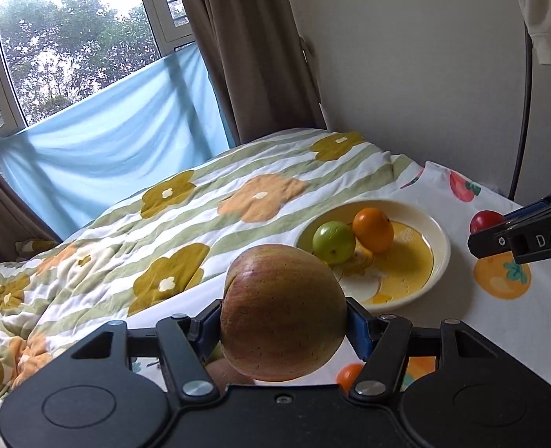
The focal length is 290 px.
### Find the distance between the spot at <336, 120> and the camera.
The camera is 146.6 cm from the spot at <336, 120>.

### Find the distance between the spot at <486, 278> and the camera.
The camera is 28.4 cm from the spot at <486, 278>.

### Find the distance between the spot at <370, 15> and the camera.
The camera is 85.5 cm from the spot at <370, 15>.

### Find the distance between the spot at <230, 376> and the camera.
The camera is 25.2 cm from the spot at <230, 376>.

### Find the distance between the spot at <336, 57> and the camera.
The camera is 117.6 cm from the spot at <336, 57>.

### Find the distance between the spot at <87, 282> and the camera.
The camera is 84.4 cm from the spot at <87, 282>.

